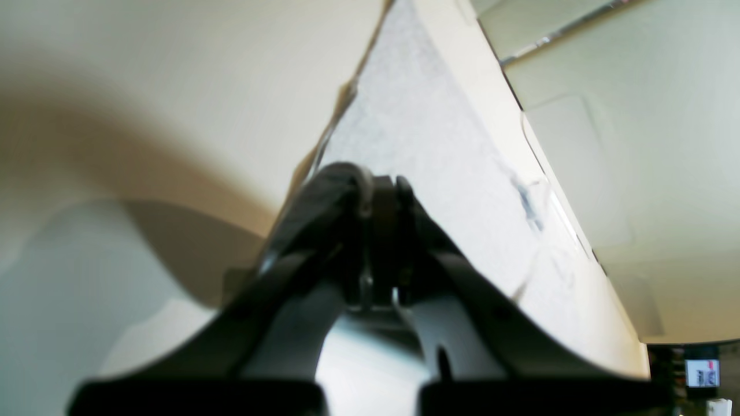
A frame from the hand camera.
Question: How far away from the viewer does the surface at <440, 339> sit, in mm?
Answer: 80

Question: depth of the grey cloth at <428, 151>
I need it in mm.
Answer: 346

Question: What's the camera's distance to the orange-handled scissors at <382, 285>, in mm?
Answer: Orange-handled scissors not found

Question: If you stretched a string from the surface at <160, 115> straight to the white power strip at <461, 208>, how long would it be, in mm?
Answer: No white power strip in view

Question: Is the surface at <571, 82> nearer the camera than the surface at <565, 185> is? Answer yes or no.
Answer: Yes

